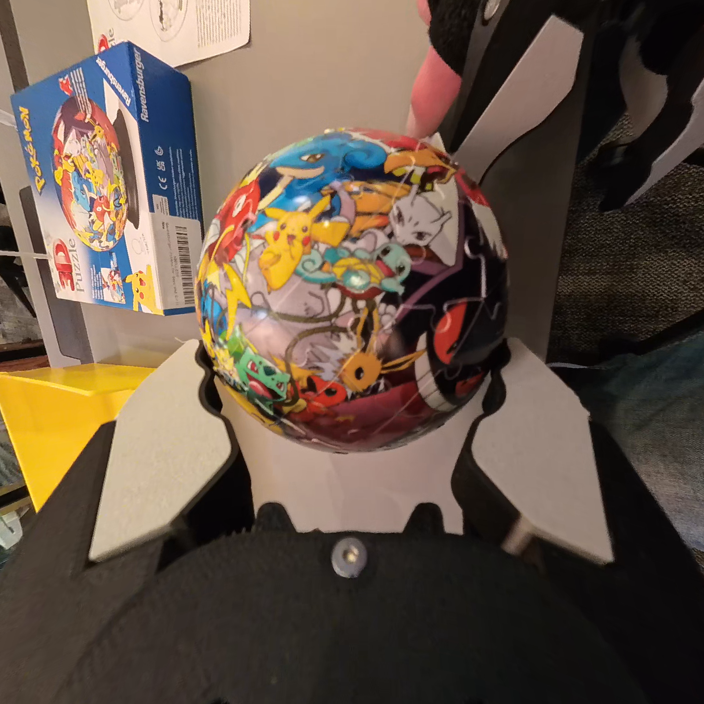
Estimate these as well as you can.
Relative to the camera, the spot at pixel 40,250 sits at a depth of 45.1 centimeters.
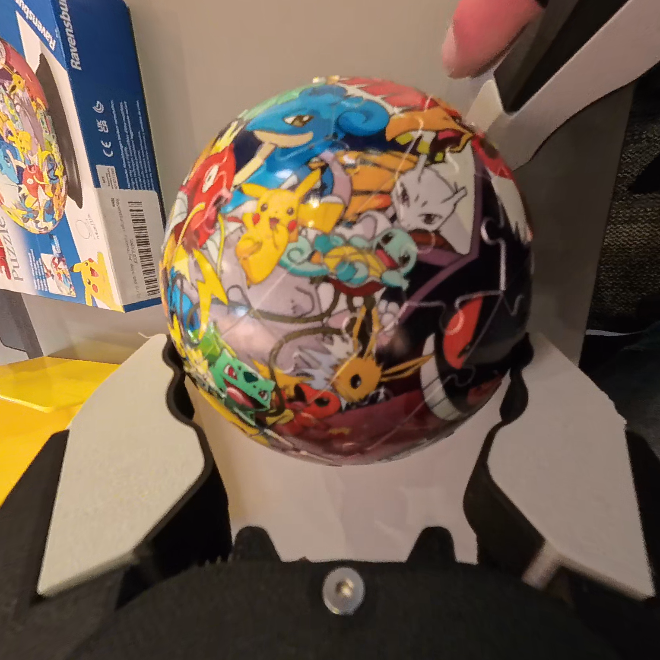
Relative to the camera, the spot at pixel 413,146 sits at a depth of 7.7 centimeters.
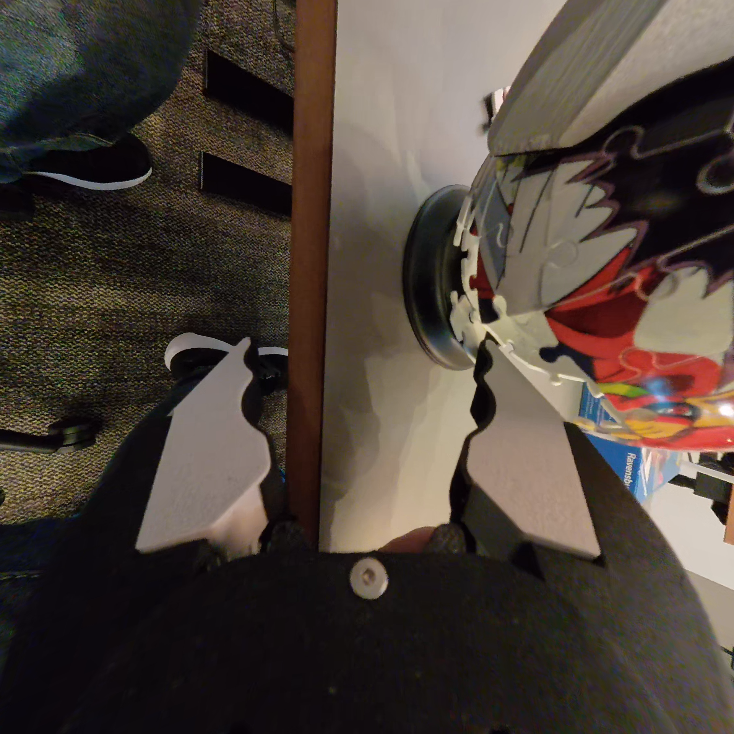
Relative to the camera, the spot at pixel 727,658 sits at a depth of 278.8 centimeters.
